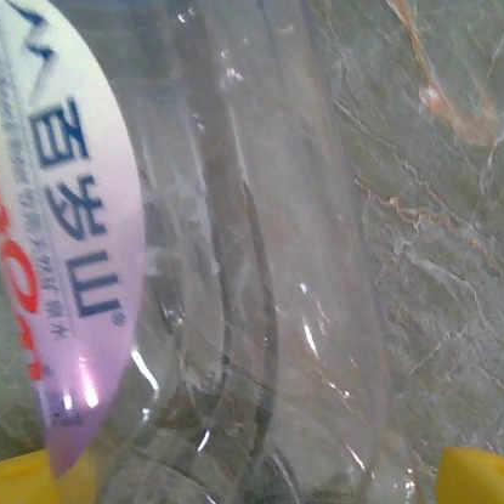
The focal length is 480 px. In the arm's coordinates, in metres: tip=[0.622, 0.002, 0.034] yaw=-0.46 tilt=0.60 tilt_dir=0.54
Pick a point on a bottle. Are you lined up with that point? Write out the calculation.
Bottle: pixel (162, 173)
Where the gripper would land if lowered straight down: (245, 452)
Offset right in the image ≈ -0.017 m
Offset up in the image ≈ 0.062 m
Image right, in the arm's axes = (cos(yaw), sin(yaw)) = (cos(-0.46), sin(-0.46)) = (0.896, -0.444)
Image up, in the arm's axes = (-sin(yaw), cos(yaw)) = (0.444, 0.896)
Move = offset right × image right + offset up × image up = -0.017 × (0.896, -0.444) + 0.062 × (0.444, 0.896) = (0.012, 0.063) m
New position = tip + move = (0.622, 0.002) + (0.012, 0.063) = (0.634, 0.065) m
Length of the move = √(0.012² + 0.063²) = 0.064 m
Lined up (within 0.02 m)? 0.064 ≥ 0.02, so no
